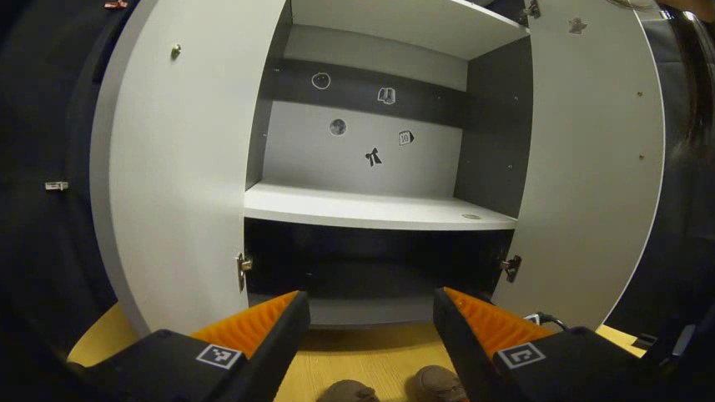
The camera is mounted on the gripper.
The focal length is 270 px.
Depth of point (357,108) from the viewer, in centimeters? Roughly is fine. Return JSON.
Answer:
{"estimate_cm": 25}
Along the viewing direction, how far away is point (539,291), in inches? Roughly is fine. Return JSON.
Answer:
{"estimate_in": 6}
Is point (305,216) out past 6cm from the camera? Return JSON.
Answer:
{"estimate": true}
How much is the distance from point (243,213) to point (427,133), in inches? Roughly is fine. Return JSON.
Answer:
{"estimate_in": 8}
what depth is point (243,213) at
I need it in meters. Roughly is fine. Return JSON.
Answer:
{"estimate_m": 0.14}
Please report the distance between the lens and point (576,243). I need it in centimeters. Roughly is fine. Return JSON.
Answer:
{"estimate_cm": 12}
